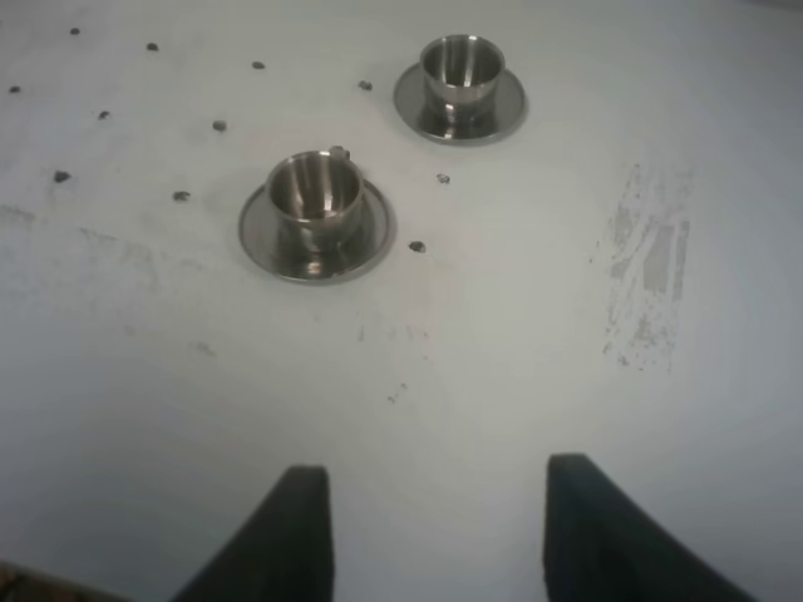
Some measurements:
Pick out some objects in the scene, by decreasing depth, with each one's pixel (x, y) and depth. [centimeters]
- stainless steel saucer: [510, 109], 55.0 cm
- stainless steel cup: [462, 73], 54.5 cm
- stainless steel cup: [316, 198], 48.0 cm
- stainless steel saucer: [261, 237], 47.1 cm

